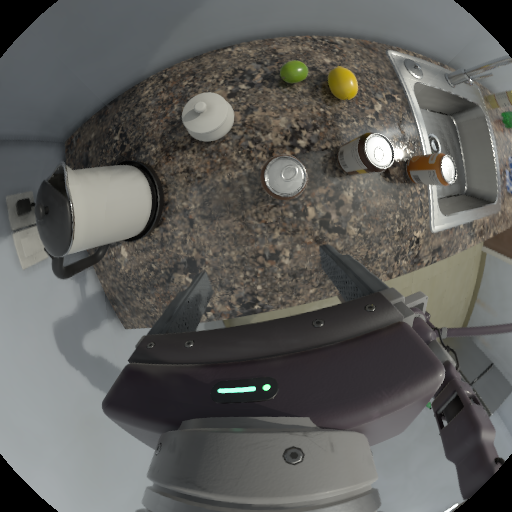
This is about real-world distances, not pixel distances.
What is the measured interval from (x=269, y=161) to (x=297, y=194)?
0.193 feet

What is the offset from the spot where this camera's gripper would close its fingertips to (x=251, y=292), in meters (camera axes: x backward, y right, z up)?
(-0.237, -0.017, -0.066)

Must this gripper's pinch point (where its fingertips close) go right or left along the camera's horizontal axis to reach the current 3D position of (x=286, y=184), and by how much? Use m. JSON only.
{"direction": "right", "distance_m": 0.033}

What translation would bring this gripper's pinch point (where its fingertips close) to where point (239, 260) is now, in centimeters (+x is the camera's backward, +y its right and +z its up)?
(-21.4, -4.2, 0.5)

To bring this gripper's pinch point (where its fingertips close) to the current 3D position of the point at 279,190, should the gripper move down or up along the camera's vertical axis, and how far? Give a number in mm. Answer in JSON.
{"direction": "up", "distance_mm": 100}

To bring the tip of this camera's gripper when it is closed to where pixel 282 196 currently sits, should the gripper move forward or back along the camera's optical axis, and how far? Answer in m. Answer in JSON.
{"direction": "forward", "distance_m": 0.066}

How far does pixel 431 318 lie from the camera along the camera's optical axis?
152.9 centimetres

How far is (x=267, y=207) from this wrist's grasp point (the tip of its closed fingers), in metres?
0.207

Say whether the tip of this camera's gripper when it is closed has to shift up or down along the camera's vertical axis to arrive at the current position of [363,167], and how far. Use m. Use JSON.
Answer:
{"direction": "up", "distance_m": 0.149}

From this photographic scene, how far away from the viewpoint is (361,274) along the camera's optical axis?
105 mm

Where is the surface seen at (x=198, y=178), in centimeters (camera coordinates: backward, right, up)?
(-34.8, -11.2, 15.1)

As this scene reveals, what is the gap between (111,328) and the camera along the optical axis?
0.451m

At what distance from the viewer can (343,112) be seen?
29.0cm

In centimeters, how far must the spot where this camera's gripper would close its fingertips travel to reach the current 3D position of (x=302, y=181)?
13.7

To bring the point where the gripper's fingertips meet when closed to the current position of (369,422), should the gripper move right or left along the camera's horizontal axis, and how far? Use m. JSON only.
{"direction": "right", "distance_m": 0.019}

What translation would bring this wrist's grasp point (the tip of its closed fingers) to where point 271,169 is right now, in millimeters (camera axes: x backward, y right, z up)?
(-52, 13, 127)

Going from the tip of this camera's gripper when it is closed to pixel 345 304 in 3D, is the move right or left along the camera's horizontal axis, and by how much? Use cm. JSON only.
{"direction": "right", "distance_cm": 2.7}

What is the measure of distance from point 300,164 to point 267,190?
5.7cm

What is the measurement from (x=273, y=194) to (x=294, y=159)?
2.20 inches

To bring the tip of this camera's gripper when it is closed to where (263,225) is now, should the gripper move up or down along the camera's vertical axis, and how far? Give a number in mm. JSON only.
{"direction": "up", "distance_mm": 73}
